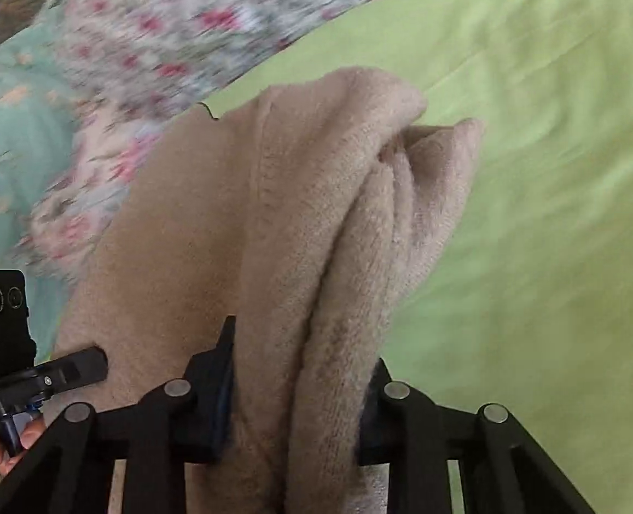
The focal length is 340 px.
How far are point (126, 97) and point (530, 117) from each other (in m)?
0.68

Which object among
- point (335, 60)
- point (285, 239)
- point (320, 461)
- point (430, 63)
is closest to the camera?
point (320, 461)

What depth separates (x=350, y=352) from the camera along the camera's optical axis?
73mm

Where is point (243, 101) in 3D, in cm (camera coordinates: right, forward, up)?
(-9.0, 38.4, 19.6)

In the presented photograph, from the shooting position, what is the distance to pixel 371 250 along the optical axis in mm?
79

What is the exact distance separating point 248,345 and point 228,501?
4.5 centimetres

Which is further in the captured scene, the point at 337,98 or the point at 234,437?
the point at 337,98

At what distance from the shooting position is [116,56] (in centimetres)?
43.5

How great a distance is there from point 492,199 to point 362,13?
252 millimetres

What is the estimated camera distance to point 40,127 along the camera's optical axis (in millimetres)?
492

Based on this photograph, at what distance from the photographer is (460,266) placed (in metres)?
0.17

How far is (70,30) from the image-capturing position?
0.39m

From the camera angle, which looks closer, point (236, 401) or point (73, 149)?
point (236, 401)

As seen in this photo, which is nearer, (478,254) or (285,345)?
(285,345)

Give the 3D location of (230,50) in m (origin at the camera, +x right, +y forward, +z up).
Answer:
(-0.117, 0.399, 0.293)

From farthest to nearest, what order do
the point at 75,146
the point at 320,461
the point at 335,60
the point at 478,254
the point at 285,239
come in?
the point at 75,146
the point at 335,60
the point at 478,254
the point at 285,239
the point at 320,461

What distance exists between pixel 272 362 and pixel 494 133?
18.7 cm

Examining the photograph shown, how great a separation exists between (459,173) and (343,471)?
104mm

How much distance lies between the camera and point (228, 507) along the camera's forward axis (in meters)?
0.07

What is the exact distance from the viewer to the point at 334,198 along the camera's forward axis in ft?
0.28

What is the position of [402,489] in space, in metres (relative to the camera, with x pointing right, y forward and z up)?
(0.017, 0.051, -0.044)

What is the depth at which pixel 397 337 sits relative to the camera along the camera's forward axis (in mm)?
174
